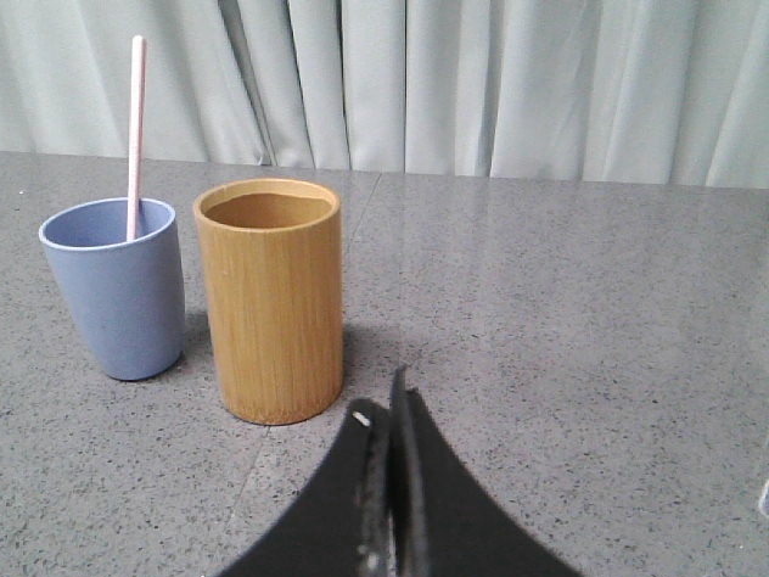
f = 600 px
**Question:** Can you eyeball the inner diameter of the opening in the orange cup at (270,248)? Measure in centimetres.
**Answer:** 7

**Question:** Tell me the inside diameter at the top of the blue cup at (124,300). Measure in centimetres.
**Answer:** 7

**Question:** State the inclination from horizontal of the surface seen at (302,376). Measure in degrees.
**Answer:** 89

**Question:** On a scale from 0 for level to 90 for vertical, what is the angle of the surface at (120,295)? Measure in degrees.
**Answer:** 85

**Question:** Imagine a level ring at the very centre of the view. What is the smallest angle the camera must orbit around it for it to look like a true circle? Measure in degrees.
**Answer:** 60

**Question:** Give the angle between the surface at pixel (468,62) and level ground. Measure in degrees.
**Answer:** 89

